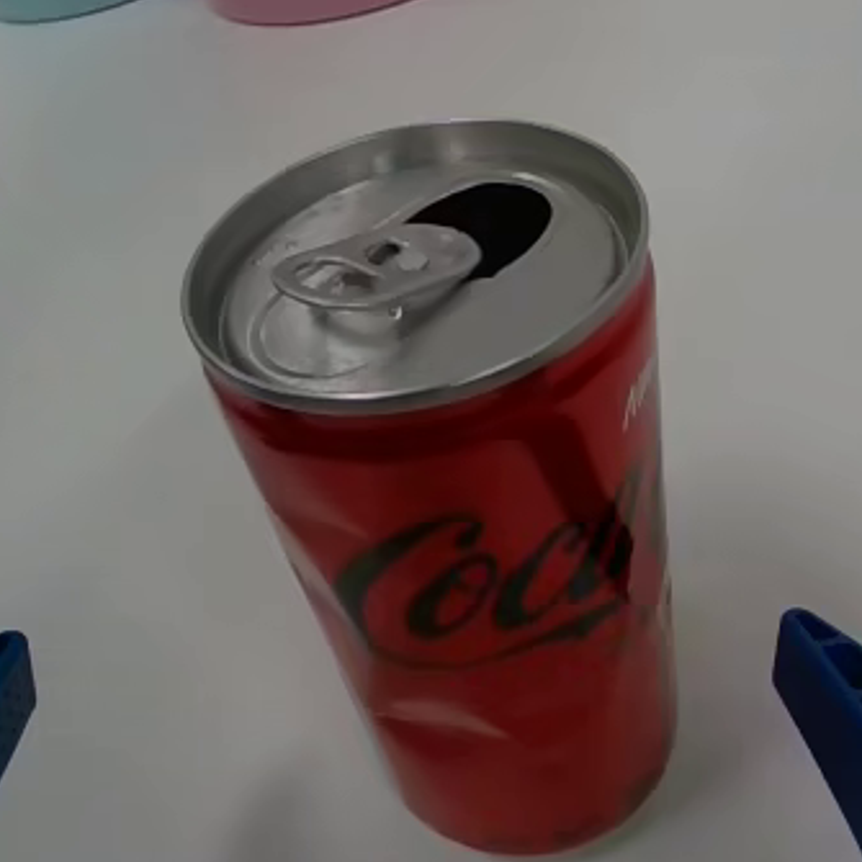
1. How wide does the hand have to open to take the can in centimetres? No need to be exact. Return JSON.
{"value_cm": 5}
